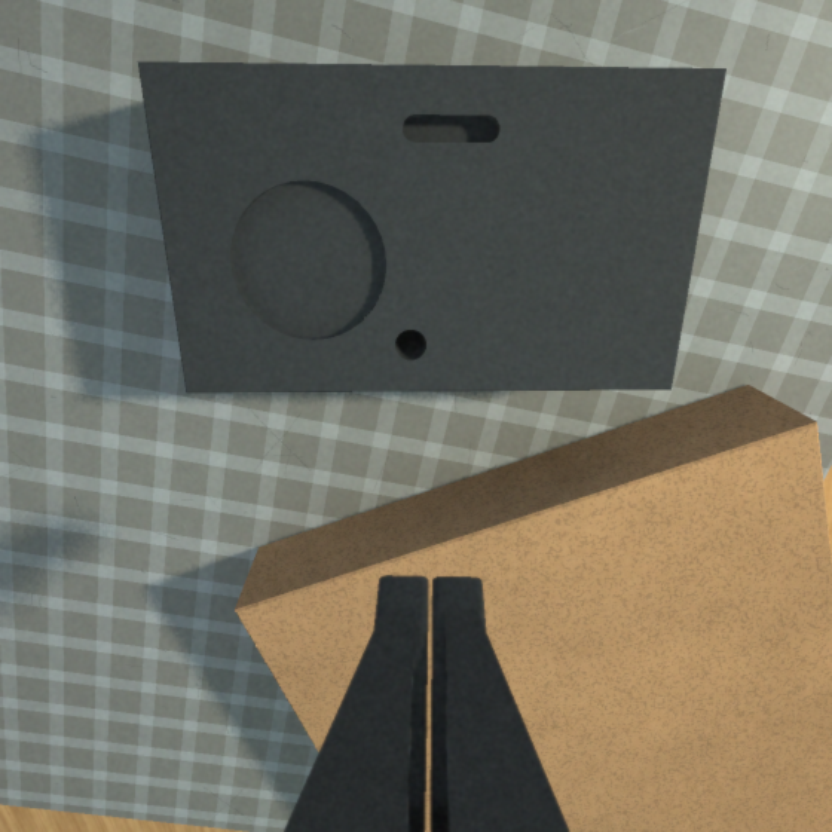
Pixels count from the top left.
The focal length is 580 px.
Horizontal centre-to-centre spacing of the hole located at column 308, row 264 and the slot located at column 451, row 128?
5 cm

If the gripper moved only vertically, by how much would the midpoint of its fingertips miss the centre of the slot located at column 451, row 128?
9 cm

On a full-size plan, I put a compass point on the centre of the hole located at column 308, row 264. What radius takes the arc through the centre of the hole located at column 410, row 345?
3 cm

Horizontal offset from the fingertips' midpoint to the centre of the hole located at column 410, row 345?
4 cm

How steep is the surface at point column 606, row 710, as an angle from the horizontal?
0°

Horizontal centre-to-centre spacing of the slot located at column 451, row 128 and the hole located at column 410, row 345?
5 cm

